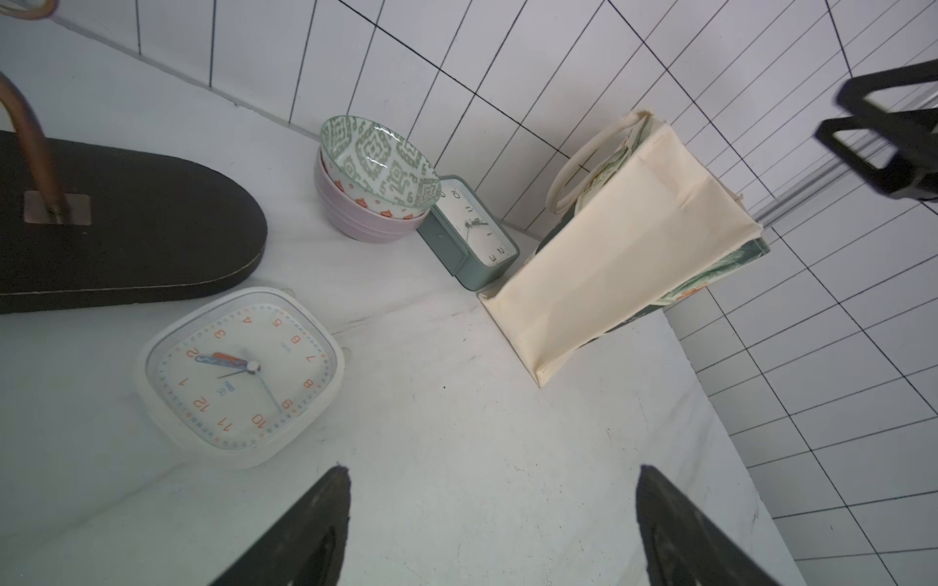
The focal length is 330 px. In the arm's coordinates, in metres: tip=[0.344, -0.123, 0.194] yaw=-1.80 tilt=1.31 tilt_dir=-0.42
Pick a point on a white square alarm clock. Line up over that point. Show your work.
White square alarm clock: at (238, 375)
Going straight down, the gripper lands at: (314, 563)
Error right in the picture ~ -0.081 m
Error up in the picture ~ 0.076 m
Picture right, in the arm's axes = (cos(yaw), sin(yaw)) = (cos(-1.80), sin(-1.80)) = (-0.227, -0.974)
Picture up, in the arm's axes = (-sin(yaw), cos(yaw)) = (0.974, -0.227)
Move = error right * picture right + error up * picture up = -0.081 * (-0.227, -0.974) + 0.076 * (0.974, -0.227) = (0.092, 0.062) m
Target = tip + move = (0.344, -0.123) + (0.092, 0.062) = (0.436, -0.061) m
Length of the move = sqrt(0.092**2 + 0.062**2) = 0.111 m
Lined up before the move (within 0.02 m)? 0.111 >= 0.02, so no
